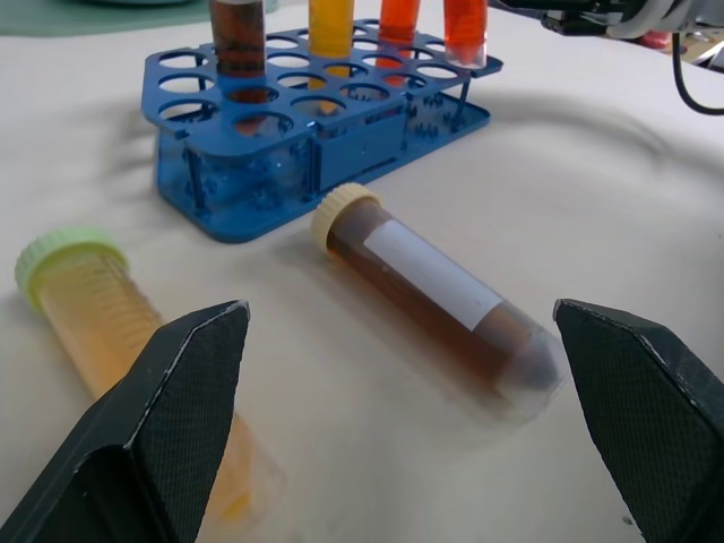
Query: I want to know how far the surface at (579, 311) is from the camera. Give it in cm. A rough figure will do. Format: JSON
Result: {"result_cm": 9}
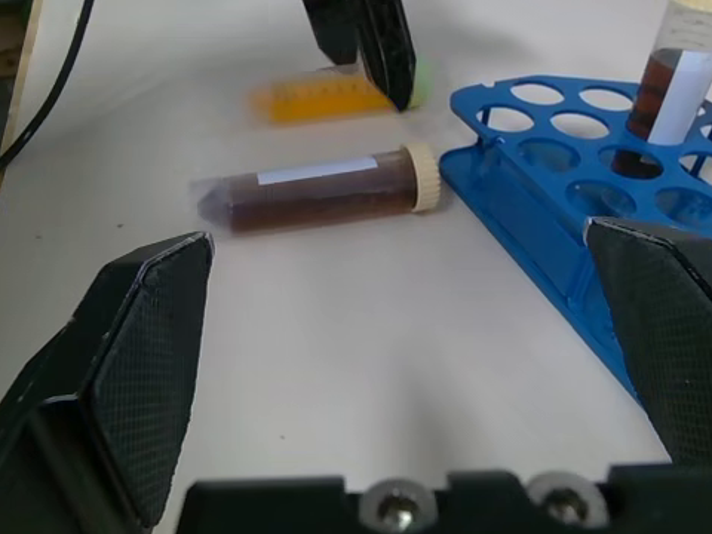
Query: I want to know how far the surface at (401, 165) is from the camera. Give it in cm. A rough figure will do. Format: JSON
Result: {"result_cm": 28}
